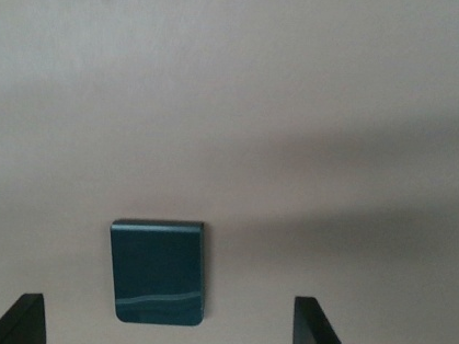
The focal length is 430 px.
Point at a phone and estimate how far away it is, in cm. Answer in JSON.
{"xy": [158, 273], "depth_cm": 32.8}
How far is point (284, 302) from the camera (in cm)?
33.5
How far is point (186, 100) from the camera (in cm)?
31.7
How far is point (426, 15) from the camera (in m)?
0.286
